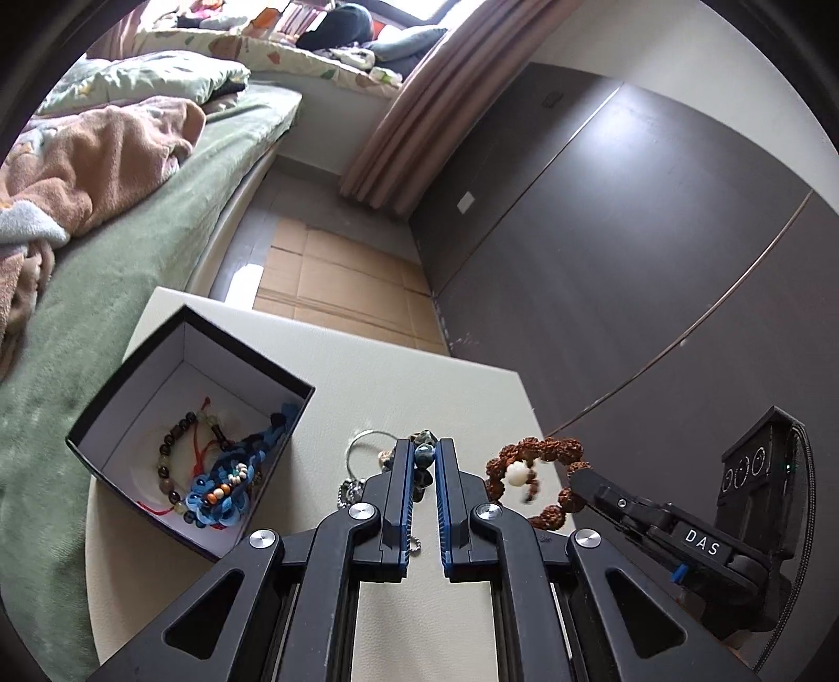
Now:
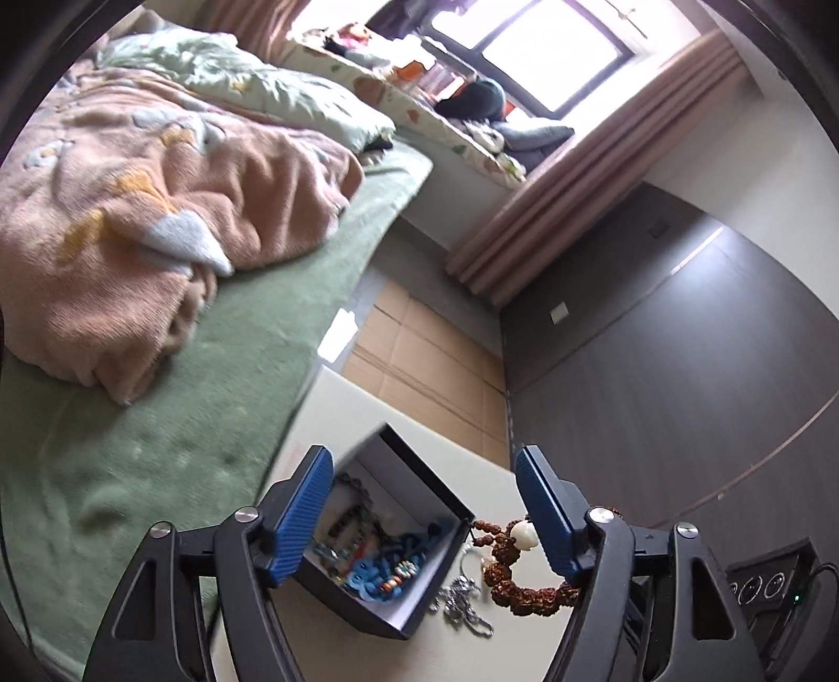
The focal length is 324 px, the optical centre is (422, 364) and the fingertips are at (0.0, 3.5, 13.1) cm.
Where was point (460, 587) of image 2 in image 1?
[349, 491]
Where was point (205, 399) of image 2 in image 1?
[49, 355]
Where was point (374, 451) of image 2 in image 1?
[191, 345]
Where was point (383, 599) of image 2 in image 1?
[219, 517]
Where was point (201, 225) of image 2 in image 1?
[31, 208]
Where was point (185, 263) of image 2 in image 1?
[22, 244]
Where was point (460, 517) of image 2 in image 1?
[302, 395]
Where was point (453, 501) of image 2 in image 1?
[288, 378]
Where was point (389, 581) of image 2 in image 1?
[215, 491]
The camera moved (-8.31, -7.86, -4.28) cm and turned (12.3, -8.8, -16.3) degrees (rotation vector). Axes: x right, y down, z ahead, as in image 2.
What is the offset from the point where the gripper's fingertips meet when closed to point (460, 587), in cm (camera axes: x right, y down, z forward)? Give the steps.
Same point in image 1: (349, 491)
Lens distortion: too large to triangulate
Depth ≈ 24.2 cm
Right of the camera ≈ 3.5 cm
Down from the camera ≈ 20.3 cm
Offset = (right, down, depth) - fingertips = (3.5, 20.3, 24.2) - (0.0, 3.5, 13.1) = (3.5, 16.8, 11.1) cm
Between the fingers? no
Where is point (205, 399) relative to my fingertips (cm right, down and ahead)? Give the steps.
Same point in image 1: (49, 355)
Lens distortion: too large to triangulate
Depth ≈ 20.1 cm
Right of the camera ≈ -16.2 cm
Down from the camera ≈ 2.6 cm
Offset = (right, down, depth) - fingertips = (-16.2, 2.6, 20.1) - (0.0, 3.5, 13.1) = (-16.2, -0.9, 7.0) cm
Between the fingers? no
